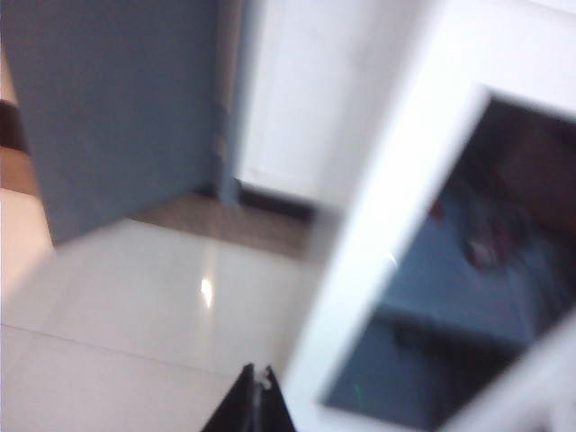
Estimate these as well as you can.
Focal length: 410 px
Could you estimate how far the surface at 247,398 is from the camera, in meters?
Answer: Somewhere near 0.08 meters.
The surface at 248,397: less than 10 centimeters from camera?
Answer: yep
